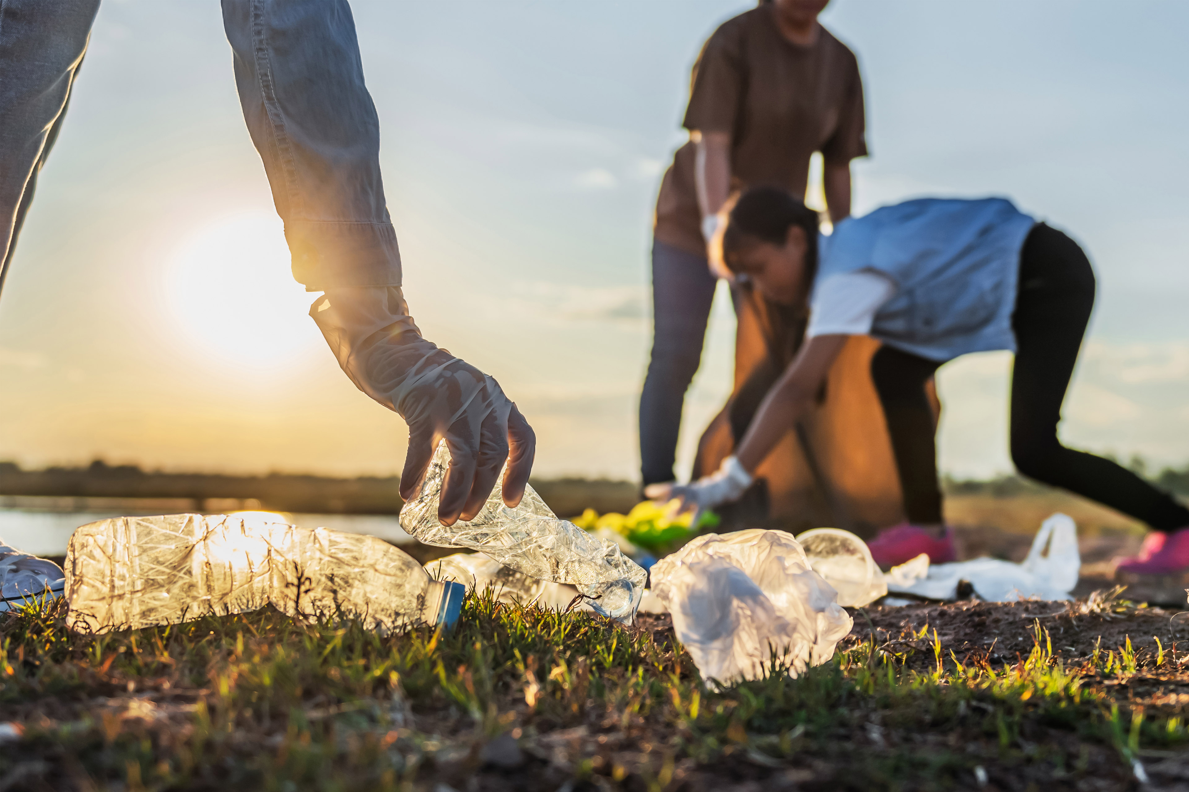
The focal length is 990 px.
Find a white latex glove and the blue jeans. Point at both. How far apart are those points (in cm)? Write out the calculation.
White latex glove: at (428, 398), depth: about 78.1 cm
Blue jeans: at (671, 354), depth: about 187.4 cm
Offset across the image: about 28.7 cm
Depth offset = 187.4 - 78.1 = 109.3 cm
Straight-line distance = sqrt(offset across the image^2 + depth offset^2) = sqrt(28.7^2 + 109.3^2) = 113.0 cm
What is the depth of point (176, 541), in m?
0.806
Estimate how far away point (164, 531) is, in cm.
81.0
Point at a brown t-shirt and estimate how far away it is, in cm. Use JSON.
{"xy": [764, 114], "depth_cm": 183.3}
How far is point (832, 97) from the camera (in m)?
1.899
